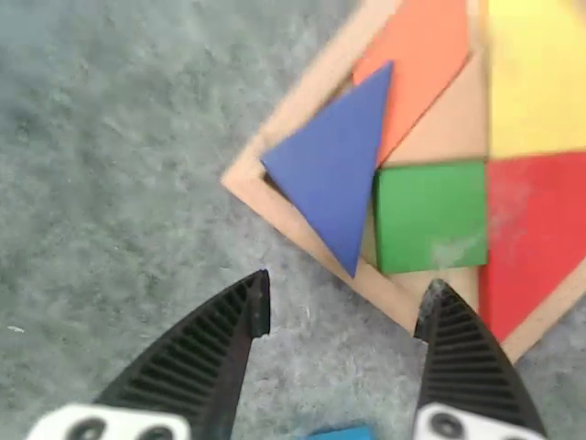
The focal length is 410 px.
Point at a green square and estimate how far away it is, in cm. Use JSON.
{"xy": [430, 215], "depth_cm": 13.5}
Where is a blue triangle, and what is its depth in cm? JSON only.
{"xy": [334, 169], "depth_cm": 12.8}
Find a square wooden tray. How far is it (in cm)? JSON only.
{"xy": [279, 128], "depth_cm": 13.2}
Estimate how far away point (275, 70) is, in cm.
13.5
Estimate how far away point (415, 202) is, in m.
0.134
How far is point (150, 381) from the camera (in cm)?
8.2
